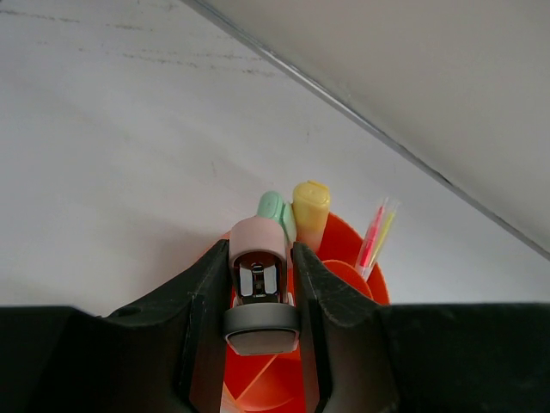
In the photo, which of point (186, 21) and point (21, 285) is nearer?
point (21, 285)

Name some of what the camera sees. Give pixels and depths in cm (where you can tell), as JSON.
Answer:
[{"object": "pale green marker", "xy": [272, 206], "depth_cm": 20.0}, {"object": "small pink-grey block", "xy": [257, 246], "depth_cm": 12.1}, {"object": "yellow marker", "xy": [309, 211], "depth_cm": 20.6}, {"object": "orange cup", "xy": [348, 258]}]

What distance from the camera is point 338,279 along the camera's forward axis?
96 mm

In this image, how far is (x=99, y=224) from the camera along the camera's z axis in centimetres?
25.4

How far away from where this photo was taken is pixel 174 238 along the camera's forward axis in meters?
0.281

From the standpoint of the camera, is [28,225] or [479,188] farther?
[479,188]

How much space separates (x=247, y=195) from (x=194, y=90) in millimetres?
116

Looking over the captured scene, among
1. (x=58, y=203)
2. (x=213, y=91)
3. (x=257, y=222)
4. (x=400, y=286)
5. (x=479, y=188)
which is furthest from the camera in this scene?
(x=479, y=188)

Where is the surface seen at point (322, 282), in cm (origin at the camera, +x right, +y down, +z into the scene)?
(1.2, 2.0, 9.2)

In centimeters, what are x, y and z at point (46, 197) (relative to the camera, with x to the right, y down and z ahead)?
(-16.7, -1.0, 24.1)

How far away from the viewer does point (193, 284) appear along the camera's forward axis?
91mm

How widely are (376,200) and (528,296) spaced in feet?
1.202

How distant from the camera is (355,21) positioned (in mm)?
367

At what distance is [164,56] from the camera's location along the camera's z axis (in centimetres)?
32.5

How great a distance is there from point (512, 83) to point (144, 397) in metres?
0.479

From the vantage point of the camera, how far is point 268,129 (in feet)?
1.208

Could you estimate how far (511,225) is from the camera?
2.064 feet

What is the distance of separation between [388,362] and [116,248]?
261 millimetres
